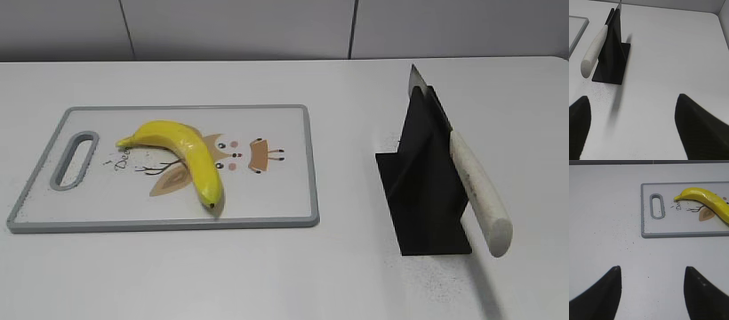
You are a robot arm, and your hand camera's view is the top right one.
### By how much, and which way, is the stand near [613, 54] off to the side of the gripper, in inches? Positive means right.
-2

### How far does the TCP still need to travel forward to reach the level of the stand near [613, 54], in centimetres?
30

